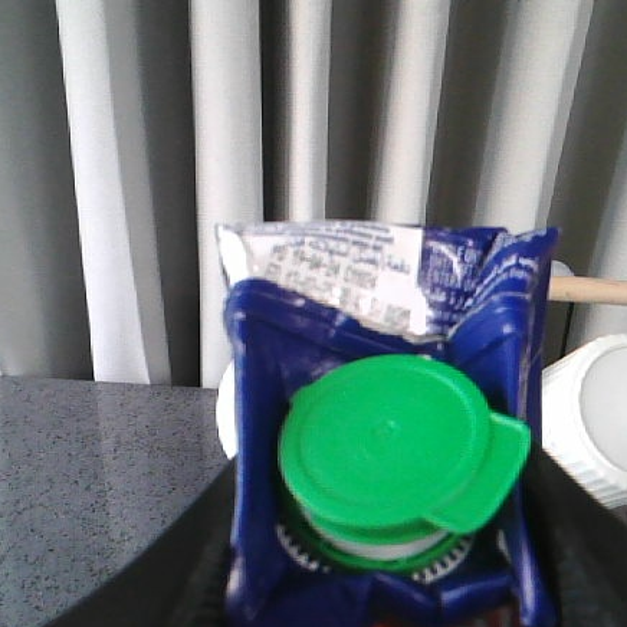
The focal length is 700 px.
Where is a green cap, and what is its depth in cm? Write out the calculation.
Location: (386, 453)
Opposite edges: (279, 450), (528, 450)
Size in pixels = 528 - 279 = 249 px
Actual size ~ 3.2 cm
Distance = focal length * actual size / size in pixels = 700 * 3.2 / 249 = 9.0 cm
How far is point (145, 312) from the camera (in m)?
0.530
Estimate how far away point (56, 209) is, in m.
0.524
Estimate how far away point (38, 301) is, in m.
0.541
